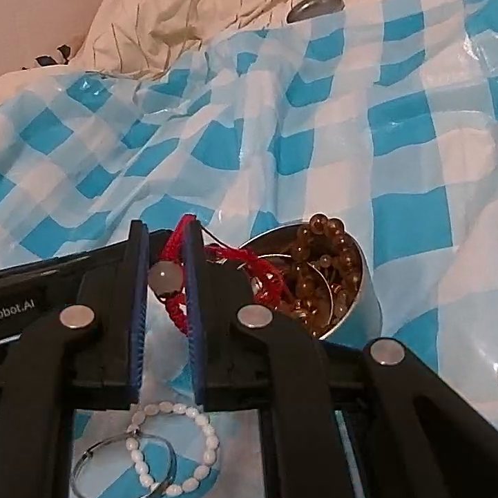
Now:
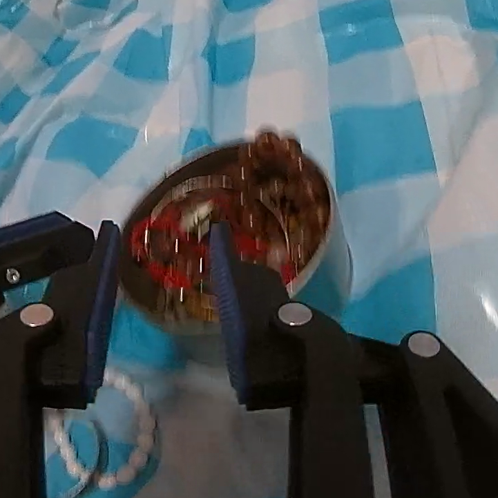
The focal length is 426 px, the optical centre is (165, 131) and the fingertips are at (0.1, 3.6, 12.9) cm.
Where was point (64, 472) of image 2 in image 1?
[136, 484]
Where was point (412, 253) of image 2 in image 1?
[425, 307]
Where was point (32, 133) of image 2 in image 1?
[120, 210]
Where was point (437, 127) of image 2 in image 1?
[456, 208]
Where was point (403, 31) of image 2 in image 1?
[437, 125]
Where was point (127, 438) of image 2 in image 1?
[194, 456]
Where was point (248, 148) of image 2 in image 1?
[304, 227]
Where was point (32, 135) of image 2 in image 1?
[120, 211]
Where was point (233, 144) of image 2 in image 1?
[292, 225]
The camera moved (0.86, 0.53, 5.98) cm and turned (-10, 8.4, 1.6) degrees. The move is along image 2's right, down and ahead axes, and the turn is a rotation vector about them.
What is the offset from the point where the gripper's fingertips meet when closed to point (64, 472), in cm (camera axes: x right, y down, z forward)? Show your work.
Match in image 1: (136, 484)
Lens distortion: too large to triangulate
Estimated depth ~ 15.1 cm
Right of the camera ~ -4.9 cm
Down from the camera ~ 16.4 cm
From the fingertips = (right, down, depth) - fingertips = (-4.9, 16.4, 15.1) - (0.1, 3.6, 12.9) = (-5.0, 12.8, 2.2) cm
Between the fingers? no
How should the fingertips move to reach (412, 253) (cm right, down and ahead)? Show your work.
Match in image 1: (425, 307)
Lens distortion: too large to triangulate
Estimated depth ~ 13.9 cm
Right of the camera ~ 9.5 cm
Down from the camera ~ 4.7 cm
From the fingertips = (right, down, depth) - fingertips = (9.5, 4.7, 13.9) - (0.1, 3.6, 12.9) = (9.4, 1.1, 1.0) cm
Between the fingers? no
